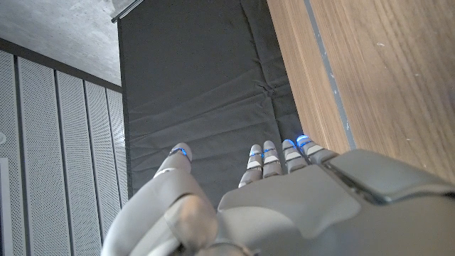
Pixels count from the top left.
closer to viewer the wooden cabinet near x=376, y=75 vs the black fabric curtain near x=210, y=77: the wooden cabinet
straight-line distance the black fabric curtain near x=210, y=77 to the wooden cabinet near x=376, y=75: 25 inches
